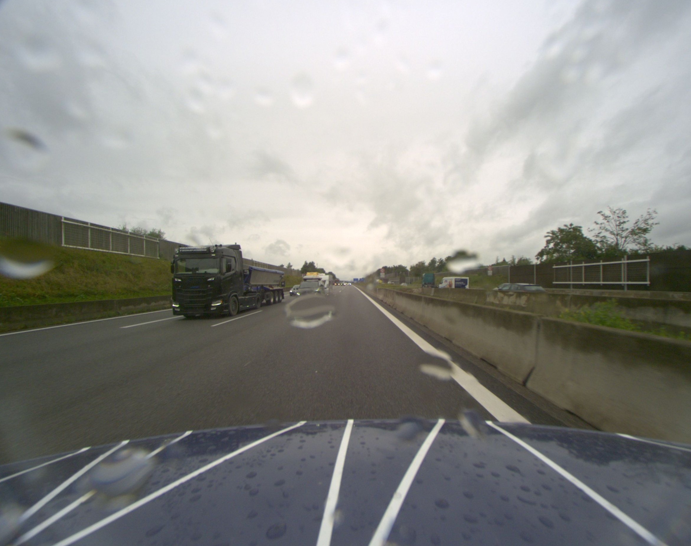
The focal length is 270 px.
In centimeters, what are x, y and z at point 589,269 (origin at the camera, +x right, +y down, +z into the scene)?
(2592, -31, 2804)

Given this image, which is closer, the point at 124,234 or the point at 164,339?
the point at 164,339

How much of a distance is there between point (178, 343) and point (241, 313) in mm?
6631

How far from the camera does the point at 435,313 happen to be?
8.02m

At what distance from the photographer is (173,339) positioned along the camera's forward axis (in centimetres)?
880

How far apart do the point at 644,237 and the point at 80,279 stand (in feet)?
212

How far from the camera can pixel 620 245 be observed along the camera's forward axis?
40023mm

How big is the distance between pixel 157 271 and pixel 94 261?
5692mm

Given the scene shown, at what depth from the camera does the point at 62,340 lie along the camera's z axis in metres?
9.32

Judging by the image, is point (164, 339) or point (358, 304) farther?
point (358, 304)

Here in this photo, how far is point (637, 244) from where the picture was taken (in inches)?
1518

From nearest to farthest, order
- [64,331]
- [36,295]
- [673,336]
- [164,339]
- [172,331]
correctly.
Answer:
1. [673,336]
2. [164,339]
3. [172,331]
4. [64,331]
5. [36,295]

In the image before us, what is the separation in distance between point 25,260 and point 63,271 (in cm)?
179

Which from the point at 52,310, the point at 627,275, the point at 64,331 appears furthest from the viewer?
the point at 627,275

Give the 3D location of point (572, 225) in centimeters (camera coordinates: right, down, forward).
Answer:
(3875, -804, 4536)

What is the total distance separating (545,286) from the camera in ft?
113

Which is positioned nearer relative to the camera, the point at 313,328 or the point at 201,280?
the point at 313,328

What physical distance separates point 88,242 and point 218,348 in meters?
25.4

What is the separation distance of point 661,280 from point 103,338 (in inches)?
1427

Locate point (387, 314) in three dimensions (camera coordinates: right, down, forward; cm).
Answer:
(212, 209, 1321)

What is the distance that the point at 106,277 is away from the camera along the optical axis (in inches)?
824

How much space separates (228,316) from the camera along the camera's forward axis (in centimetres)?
1348

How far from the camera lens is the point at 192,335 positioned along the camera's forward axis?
9.32 m
